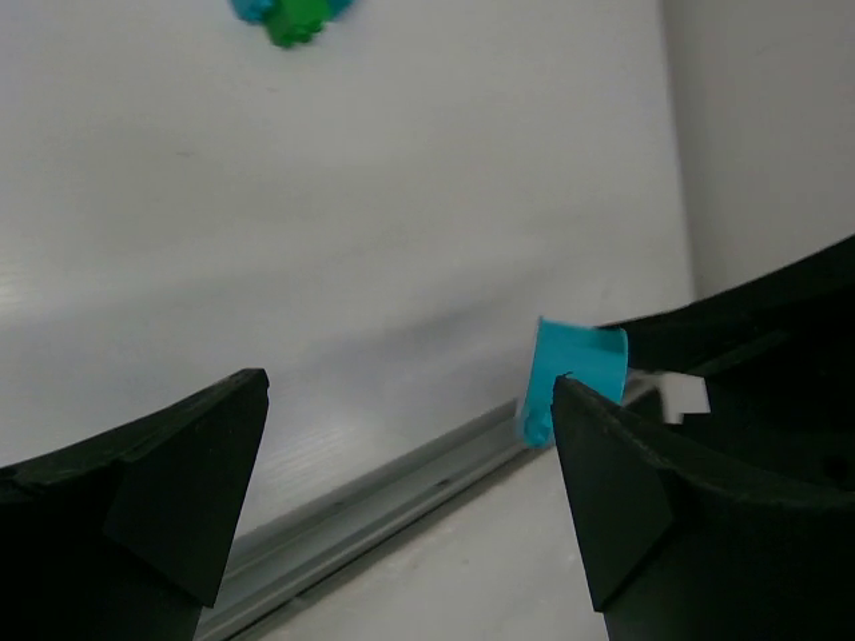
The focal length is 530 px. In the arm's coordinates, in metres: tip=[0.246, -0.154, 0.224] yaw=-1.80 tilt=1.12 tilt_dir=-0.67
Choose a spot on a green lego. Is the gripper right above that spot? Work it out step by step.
Green lego: pixel (291, 23)
Going straight down, the gripper lands at: (181, 370)
Offset right in the picture ≈ 0.046 m
Offset up in the picture ≈ 0.217 m
Picture right, in the arm's axes = (cos(yaw), sin(yaw)) = (cos(-1.80), sin(-1.80)) = (-0.227, -0.974)
Picture up, in the arm's axes = (-sin(yaw), cos(yaw)) = (0.974, -0.227)
Move = offset right × picture right + offset up × picture up = 0.046 × (-0.227, -0.974) + 0.217 × (0.974, -0.227) = (0.201, -0.094) m
Goal = tip + move = (0.246, -0.154) + (0.201, -0.094) = (0.447, -0.248) m
Distance to move = √(0.201² + (-0.094)²) = 0.222 m
Lined up (within 0.02 m)? 0.222 ≥ 0.02, so no
